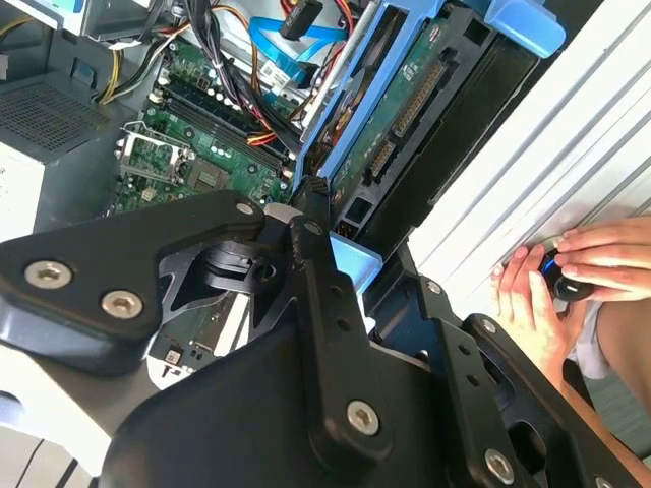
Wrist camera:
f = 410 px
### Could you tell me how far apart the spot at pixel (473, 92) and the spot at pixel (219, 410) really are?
Just about 10.1 cm.

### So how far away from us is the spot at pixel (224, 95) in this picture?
39.7 cm or so.

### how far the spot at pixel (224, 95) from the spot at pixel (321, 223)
I'd say 32.1 cm.

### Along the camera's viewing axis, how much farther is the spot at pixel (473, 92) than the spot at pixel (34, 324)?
Roughly 5.2 cm farther from the camera.

